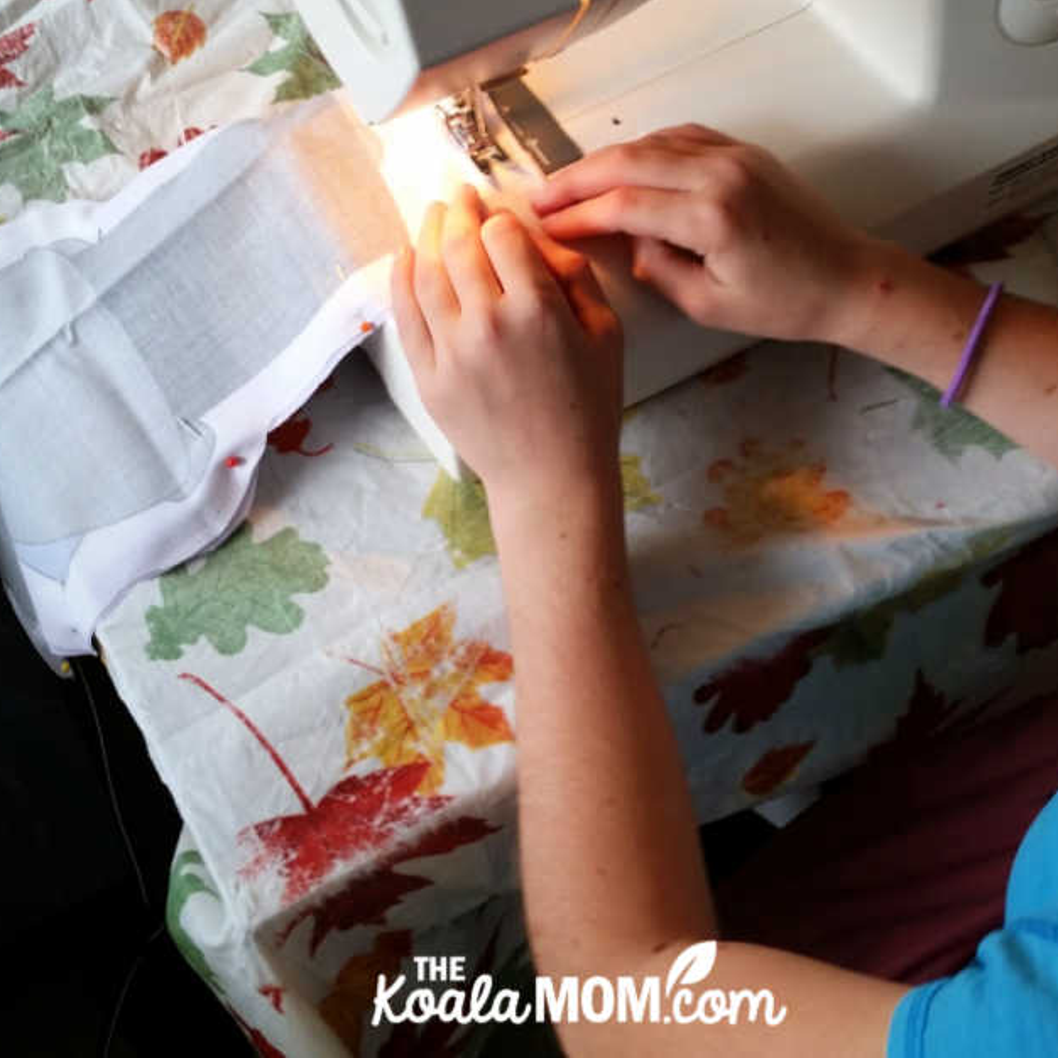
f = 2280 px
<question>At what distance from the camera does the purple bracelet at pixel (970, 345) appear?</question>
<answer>0.910 metres</answer>
